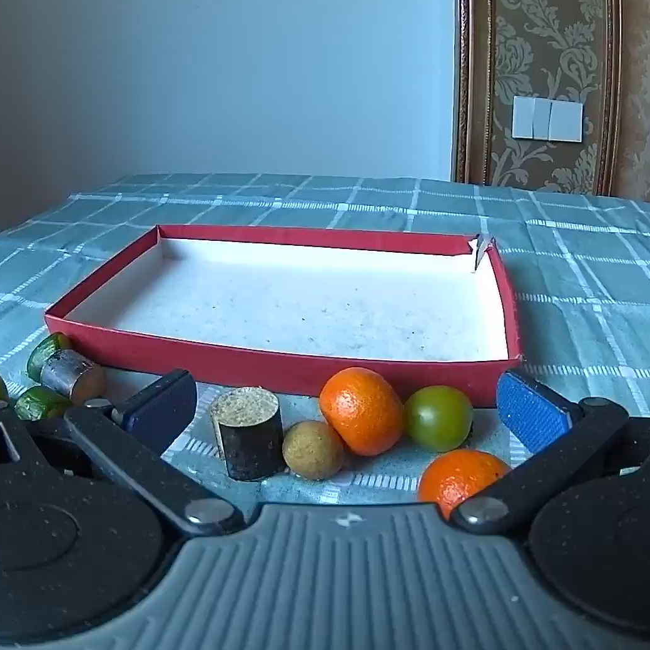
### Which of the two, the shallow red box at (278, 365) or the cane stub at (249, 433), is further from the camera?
shallow red box

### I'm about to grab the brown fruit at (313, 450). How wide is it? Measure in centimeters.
2.9

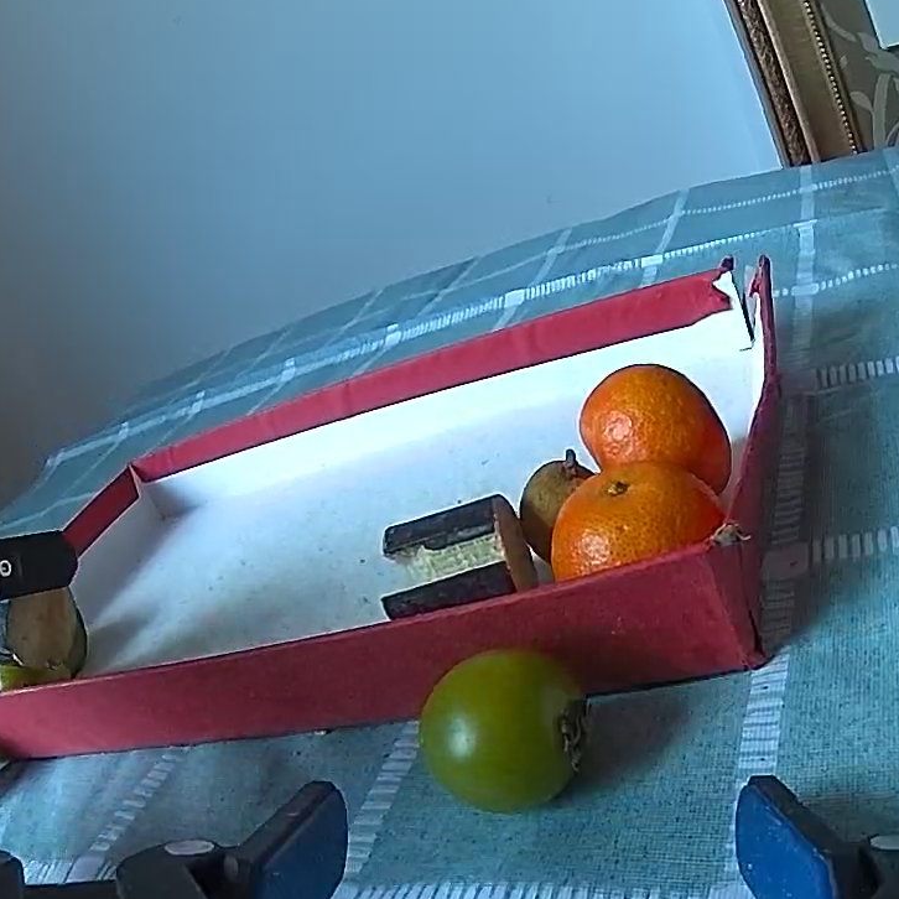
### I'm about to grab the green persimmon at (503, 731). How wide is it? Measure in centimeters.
3.4

